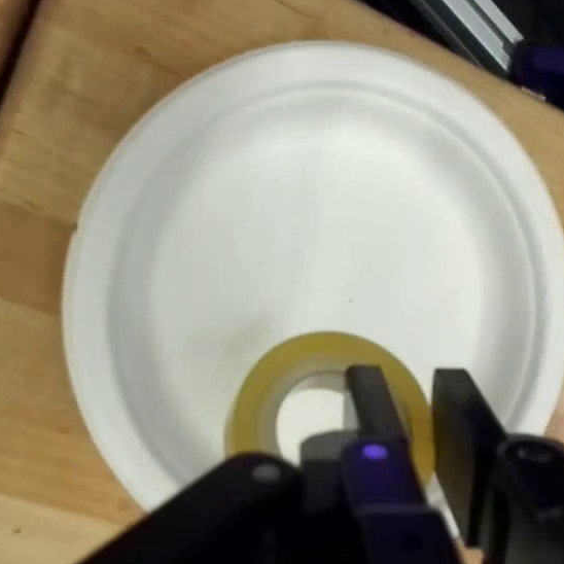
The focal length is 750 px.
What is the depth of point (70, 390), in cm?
21.9
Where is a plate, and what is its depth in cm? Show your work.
Location: (337, 202)
Endpoints: (61, 307), (554, 210)
Size in the image = sqrt((554 - 61)^2 + (307 - 210)^2) = 502 px
True size ≈ 15.0 cm
Depth = focal length * true size / size in the image = 750 * 15.0 / 502 = 22.4 cm
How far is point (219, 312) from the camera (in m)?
0.219
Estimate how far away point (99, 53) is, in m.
0.214
